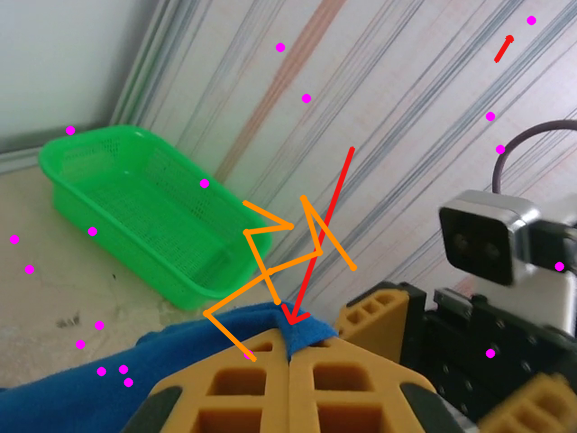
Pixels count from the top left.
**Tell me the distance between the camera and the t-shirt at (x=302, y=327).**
8.1 centimeters

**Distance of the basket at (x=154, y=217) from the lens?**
69.1 centimeters

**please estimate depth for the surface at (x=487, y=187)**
60.4 centimeters

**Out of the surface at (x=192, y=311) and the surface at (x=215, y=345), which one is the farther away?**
The surface at (x=192, y=311)

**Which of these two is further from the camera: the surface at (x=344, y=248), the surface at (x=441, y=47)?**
The surface at (x=344, y=248)

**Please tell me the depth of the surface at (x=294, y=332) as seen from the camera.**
8.0 centimeters

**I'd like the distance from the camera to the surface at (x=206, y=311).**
60.9 centimeters

